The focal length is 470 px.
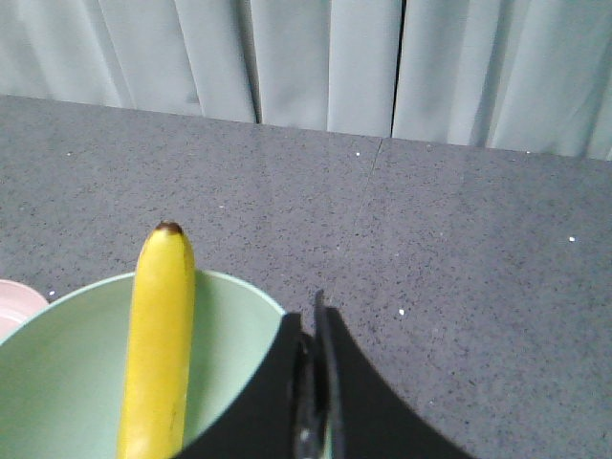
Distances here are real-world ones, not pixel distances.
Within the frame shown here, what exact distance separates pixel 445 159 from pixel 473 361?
30.4 centimetres

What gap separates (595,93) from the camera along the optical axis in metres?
0.548

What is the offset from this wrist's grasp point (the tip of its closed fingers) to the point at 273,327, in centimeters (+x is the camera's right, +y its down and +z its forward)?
(-2.2, 3.8, 18.7)

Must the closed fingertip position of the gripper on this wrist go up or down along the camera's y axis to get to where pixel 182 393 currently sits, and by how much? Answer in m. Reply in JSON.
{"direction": "down", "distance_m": 0.078}

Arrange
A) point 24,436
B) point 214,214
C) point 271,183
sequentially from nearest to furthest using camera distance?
point 24,436
point 214,214
point 271,183

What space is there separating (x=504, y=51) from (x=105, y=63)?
0.549 metres

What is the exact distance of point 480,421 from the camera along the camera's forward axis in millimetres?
337

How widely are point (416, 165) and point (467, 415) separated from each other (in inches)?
13.06

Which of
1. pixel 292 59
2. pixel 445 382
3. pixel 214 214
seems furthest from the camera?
pixel 292 59

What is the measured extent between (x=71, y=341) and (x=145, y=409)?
7.7cm

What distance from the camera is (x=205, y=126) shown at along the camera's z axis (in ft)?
2.274

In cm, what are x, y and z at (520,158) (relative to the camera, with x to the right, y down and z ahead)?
(27.6, -7.7, 60.2)

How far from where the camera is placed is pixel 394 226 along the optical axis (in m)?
0.508

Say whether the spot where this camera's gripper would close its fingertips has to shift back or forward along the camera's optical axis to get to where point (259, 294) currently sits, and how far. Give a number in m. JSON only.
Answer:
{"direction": "forward", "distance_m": 0.189}

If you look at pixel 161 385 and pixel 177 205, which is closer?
pixel 161 385

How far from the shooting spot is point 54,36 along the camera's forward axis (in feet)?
2.305

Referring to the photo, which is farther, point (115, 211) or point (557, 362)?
point (115, 211)

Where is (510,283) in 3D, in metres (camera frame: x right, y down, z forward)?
(0.191, 0.060, 0.438)

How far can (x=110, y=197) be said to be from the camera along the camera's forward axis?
56.4 centimetres

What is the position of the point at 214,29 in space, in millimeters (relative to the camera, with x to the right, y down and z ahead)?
(-114, -244, 612)

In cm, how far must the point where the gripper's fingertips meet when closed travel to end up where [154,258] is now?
19.9

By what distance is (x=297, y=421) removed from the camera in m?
0.075

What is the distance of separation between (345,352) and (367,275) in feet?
1.200

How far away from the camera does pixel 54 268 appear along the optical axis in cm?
47.1

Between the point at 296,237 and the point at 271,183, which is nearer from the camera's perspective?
the point at 296,237

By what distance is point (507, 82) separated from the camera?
1.862 feet

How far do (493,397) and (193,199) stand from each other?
1.223 feet
